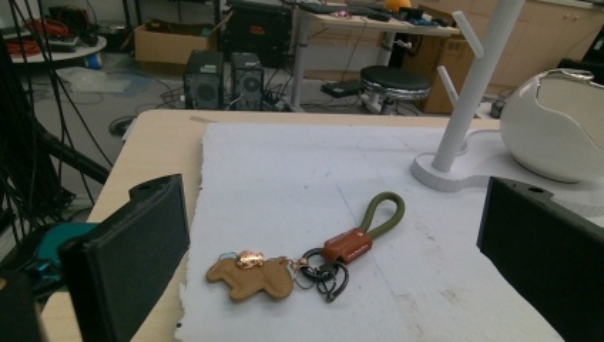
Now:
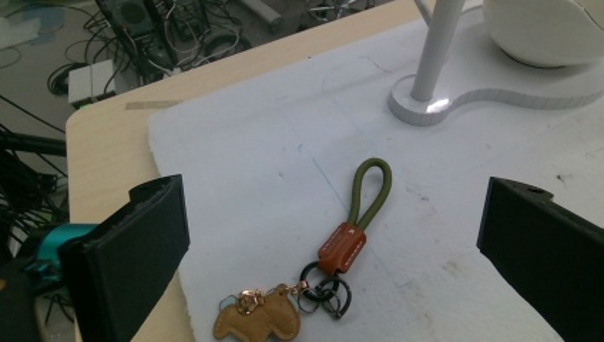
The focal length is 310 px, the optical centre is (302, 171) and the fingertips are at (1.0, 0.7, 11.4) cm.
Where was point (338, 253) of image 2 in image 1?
[343, 247]
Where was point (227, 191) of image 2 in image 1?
[255, 184]
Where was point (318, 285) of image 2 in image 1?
[317, 268]
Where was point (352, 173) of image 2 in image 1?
[368, 200]
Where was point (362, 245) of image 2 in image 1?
[367, 249]
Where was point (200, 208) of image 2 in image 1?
[228, 188]
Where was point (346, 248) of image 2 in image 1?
[352, 245]
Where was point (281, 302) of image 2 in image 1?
[279, 269]
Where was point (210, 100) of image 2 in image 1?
[261, 127]
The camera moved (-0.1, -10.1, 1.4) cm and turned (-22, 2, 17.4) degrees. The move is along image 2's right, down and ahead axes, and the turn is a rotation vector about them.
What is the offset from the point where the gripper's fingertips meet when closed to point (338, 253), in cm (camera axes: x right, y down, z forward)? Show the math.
In image 1: (343, 247)
Lens distortion: small
Corrected for the turn = (343, 247) rotated by (22, -2, -17.4) degrees = (334, 114)
Parallax in y = 114 − 253 = -139 px
Pixels from centre = 114 − 171 = -57 px
Depth = (focal length × move down − pixels from centre × move ahead) ÷ parallax = (310 × (-10.1) − (-57) × 1.4) ÷ (-139) = (-3131 − (-79.8)) ÷ (-139) = -3051.2 ÷ (-139) = 22.0 cm
Right of the camera = (x − centre x) × depth ÷ focal length = (338 − 302) × 22.0 ÷ 310 = 2.6 cm
Down from the camera = (y − centre y) × depth ÷ focal length = (253 − 171) × 22.0 ÷ 310 = 5.8 cm
From the fingertips = (right, down, depth) − fingertips = (2.6, 5.8, 22.0) − (1.0, 0.7, 11.4) = (1.6, 5.1, 10.6) cm
If I closed now, would that point be between the fingertips? no
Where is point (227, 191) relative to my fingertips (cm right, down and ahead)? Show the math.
In image 1: (255, 184)
Lens distortion: small
Corrected for the turn = (255, 184) rotated by (22, -2, -17.4) degrees = (229, 79)
Parallax in y = 79 − 191 = -112 px
Pixels from centre = 79 − 171 = -92 px
Depth = (focal length × move down − pixels from centre × move ahead) ÷ parallax = (310 × (-10.1) − (-92) × 1.4) ÷ (-112) = (-3131 − (-128.8)) ÷ (-112) = -3002.2 ÷ (-112) = 26.8 cm
Right of the camera = (x − centre x) × depth ÷ focal length = (227 − 302) × 26.8 ÷ 310 = -6.5 cm
Down from the camera = (y − centre y) × depth ÷ focal length = (191 − 171) × 26.8 ÷ 310 = 1.7 cm
From the fingertips = (right, down, depth) − fingertips = (-6.5, 1.7, 26.8) − (1.0, 0.7, 11.4) = (-7.5, 1.0, 15.4) cm
If I closed now, would that point be between the fingertips? no
